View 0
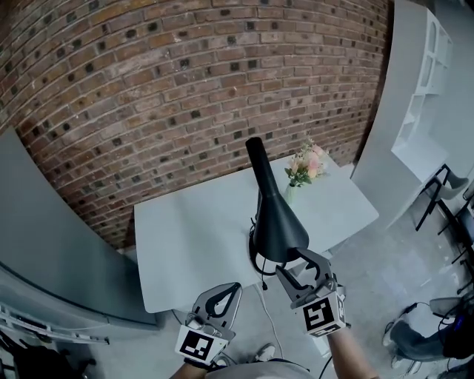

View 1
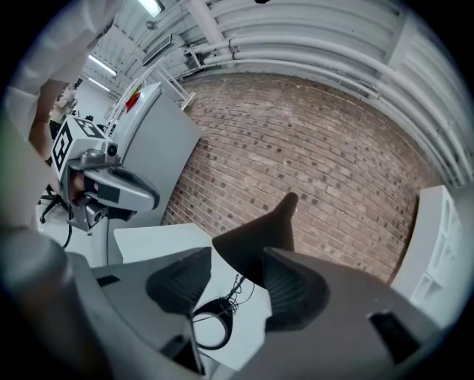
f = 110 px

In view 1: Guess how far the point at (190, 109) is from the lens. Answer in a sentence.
Along the camera's viewing axis, the point at (190, 109) is 1.159 m out.

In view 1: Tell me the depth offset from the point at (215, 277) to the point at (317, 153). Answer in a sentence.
The difference in camera distance, the point at (317, 153) minus the point at (215, 277), is 0.206 m.

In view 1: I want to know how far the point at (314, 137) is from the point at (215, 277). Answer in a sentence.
A string stretched from the point at (314, 137) to the point at (215, 277) would measure 1.087 m.

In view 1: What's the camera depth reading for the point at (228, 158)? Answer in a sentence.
Measured from the camera, the point at (228, 158) is 0.878 m away.

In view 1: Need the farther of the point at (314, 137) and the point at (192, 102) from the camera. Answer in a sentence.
When the point at (314, 137) and the point at (192, 102) are compared by camera distance, the farther is the point at (192, 102).

